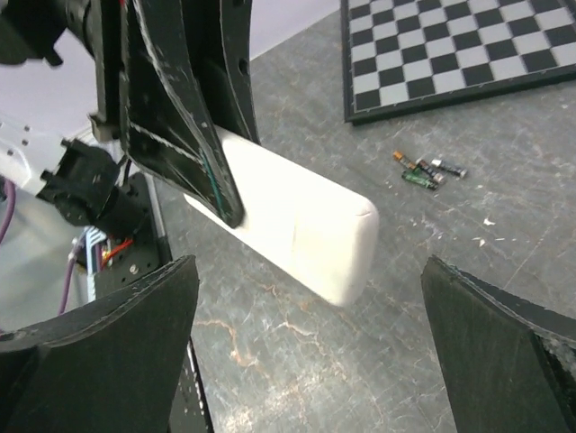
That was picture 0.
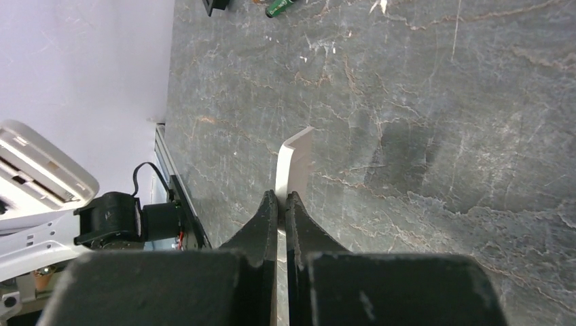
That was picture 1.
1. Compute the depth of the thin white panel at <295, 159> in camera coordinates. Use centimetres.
approximately 13 cm
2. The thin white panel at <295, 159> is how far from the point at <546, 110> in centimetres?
approximately 10 cm
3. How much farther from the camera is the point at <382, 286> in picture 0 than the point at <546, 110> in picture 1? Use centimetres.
30 cm
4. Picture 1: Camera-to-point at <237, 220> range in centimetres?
approximately 34 cm
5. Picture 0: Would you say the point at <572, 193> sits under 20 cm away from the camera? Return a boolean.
false
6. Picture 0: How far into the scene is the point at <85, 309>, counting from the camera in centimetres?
approximately 10 cm
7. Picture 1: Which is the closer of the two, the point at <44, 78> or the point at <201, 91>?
the point at <201, 91>
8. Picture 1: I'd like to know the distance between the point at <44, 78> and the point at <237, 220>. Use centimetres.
approximately 54 cm
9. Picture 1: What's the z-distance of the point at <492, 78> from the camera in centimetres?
approximately 12 cm
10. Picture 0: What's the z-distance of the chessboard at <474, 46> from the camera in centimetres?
approximately 50 cm
